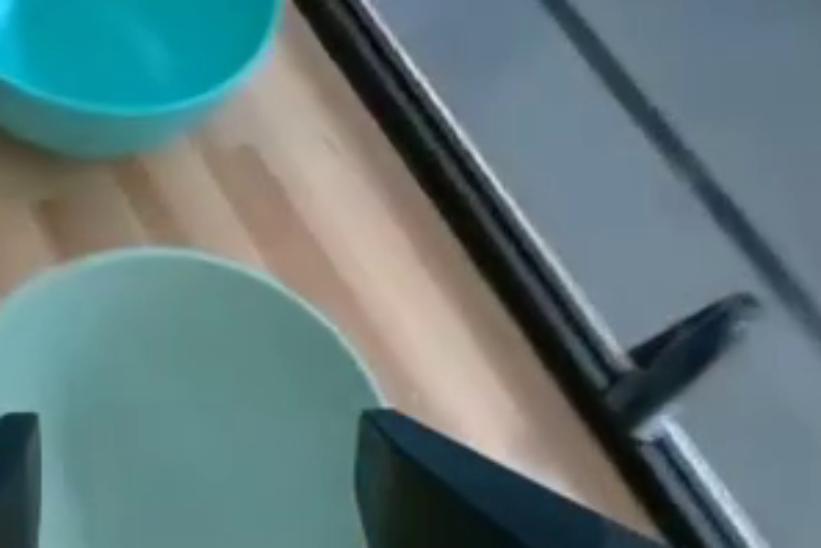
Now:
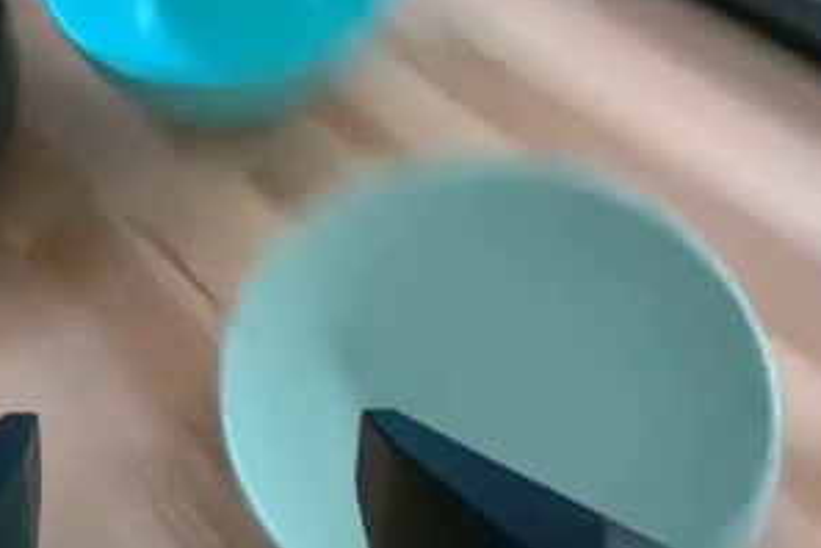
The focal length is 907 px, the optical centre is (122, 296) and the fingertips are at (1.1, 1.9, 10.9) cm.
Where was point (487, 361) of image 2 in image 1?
[185, 448]
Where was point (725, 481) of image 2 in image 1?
out of view
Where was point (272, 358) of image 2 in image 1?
[0, 377]
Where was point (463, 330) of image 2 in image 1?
[175, 414]
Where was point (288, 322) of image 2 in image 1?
[28, 354]
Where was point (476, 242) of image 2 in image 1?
[218, 342]
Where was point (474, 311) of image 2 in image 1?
[191, 401]
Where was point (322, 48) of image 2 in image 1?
[147, 114]
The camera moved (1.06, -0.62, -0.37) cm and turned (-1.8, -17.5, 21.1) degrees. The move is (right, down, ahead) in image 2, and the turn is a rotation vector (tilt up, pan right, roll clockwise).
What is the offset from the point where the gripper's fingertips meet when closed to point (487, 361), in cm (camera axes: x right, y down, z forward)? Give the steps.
Match in image 1: (185, 448)
Lens distortion: small
Without the rotation = (185, 448) rotated by (1.8, 17.5, -21.1) degrees = (522, 342)
Parallax in x = 522 - 487 = 35 px
Pixels from centre = 522 - 122 = 400 px
Depth = (focal length * move right - pixels from centre * move ahead) / parallax = (907 * 1.06 - 400 * (-0.37)) / 35 = (961.42 - (-148)) / 35 = 1109.42 / 35 = 31.7 cm
Right of the camera = (x - centre x) * depth / focal length = (487 - 122) * 31.7 / 907 = 12.8 cm
Down from the camera = (y - centre y) * depth / focal length = (361 - 296) * 31.7 / 907 = 2.3 cm
From the fingertips = (right, down, depth) - fingertips = (12.8, 2.3, 31.7) - (1.1, 1.9, 10.9) = (11.7, 0.4, 20.8) cm
Between the fingers? no
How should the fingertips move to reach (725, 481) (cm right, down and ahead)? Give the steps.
Match in image 1: out of view, so can't triangulate
Estimated depth ~ 24.4 cm
Right of the camera ~ 16.4 cm
Down from the camera ~ 5.0 cm
From the fingertips = (right, down, depth) - fingertips = (16.4, 5.0, 24.4) - (1.1, 1.9, 10.9) = (15.3, 3.1, 13.5) cm
Between the fingers? no
